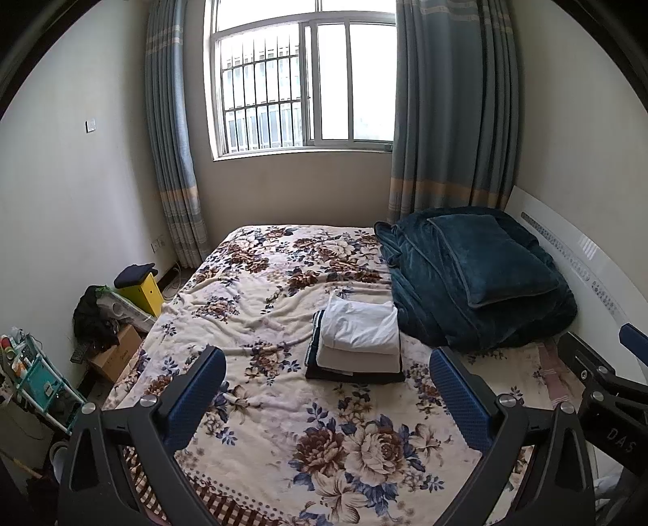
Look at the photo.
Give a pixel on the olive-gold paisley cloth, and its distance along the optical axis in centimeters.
I'd need a view that shows the olive-gold paisley cloth, and this one doesn't.
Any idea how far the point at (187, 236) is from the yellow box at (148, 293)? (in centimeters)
About 65.6 cm
